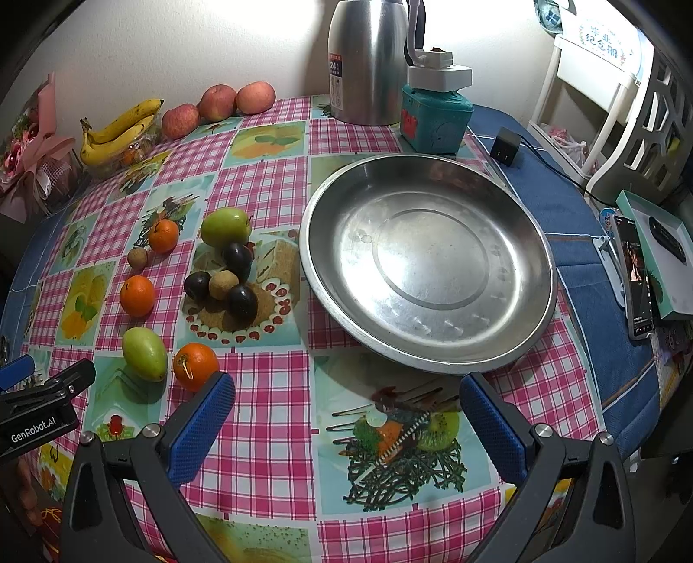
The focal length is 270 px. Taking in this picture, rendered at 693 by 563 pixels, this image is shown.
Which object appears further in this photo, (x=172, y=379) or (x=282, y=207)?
(x=282, y=207)

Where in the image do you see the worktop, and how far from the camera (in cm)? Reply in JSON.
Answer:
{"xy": [269, 190], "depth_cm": 27.7}

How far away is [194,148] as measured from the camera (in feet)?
1.106

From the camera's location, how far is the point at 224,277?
20.3 centimetres

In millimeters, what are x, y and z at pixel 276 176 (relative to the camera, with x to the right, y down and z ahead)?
(-83, -147, 290)

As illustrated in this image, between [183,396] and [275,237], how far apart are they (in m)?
0.166

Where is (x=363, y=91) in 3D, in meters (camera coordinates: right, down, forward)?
(0.027, -0.302, 0.301)

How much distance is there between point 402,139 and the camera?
0.331 m

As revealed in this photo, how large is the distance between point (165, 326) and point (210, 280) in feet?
0.217

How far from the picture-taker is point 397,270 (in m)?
0.227

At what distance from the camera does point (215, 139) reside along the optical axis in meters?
0.345

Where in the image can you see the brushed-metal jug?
(368, 60)

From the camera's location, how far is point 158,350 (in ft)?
0.554

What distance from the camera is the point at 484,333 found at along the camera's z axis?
19.6 centimetres

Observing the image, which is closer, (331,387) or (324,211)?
(331,387)

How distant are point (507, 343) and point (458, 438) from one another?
0.258 feet

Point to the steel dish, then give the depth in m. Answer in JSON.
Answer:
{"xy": [427, 264], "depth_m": 0.230}

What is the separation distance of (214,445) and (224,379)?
3.90 inches

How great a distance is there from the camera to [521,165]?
0.318 m

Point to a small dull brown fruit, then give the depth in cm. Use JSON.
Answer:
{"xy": [223, 284], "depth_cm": 20.1}

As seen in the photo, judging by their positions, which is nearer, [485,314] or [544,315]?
[544,315]
